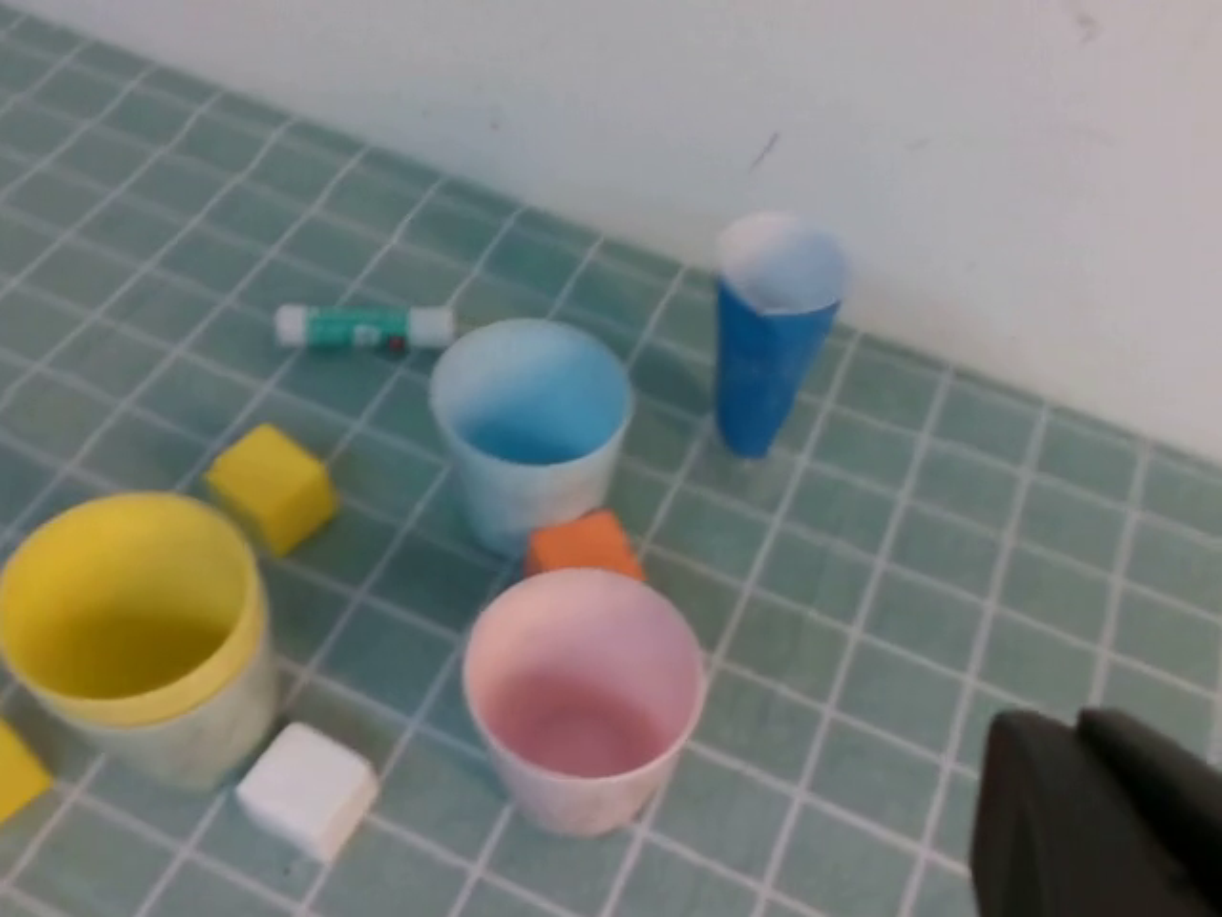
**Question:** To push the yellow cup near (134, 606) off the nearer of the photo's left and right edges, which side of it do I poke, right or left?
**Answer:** right

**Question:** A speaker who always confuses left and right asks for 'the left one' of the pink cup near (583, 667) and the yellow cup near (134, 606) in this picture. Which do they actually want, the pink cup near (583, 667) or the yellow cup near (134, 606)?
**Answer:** the pink cup

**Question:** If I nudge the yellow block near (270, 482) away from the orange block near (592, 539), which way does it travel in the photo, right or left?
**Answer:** left

